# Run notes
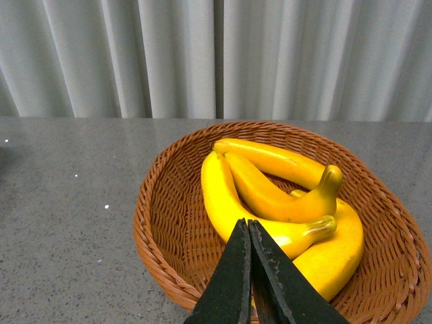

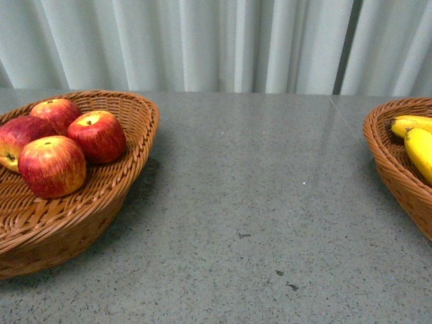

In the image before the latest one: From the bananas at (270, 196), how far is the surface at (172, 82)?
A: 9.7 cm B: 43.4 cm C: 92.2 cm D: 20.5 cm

B

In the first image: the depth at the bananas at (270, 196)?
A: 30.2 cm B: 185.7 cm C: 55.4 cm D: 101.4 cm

A

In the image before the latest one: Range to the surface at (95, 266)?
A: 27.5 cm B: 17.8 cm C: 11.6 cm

A

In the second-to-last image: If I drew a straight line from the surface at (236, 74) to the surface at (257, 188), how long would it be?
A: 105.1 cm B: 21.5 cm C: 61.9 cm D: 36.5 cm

D

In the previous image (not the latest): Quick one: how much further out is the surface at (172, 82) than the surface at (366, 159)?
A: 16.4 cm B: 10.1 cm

A

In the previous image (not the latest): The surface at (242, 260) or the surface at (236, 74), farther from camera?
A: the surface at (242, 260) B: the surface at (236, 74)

B

